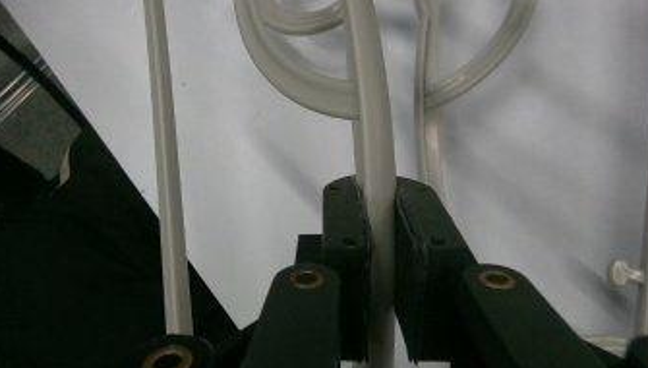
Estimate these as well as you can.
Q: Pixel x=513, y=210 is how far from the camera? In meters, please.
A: That's 0.171 m.
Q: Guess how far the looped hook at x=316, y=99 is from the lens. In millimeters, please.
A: Somewhere near 112 mm.
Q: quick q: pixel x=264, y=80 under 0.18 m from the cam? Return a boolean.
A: false
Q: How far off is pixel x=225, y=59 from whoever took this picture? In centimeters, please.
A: Roughly 23.5 cm.
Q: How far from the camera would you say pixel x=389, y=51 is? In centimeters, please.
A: The depth is 21.0 cm.
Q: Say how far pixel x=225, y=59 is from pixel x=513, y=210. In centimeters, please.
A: I get 16.8 cm.
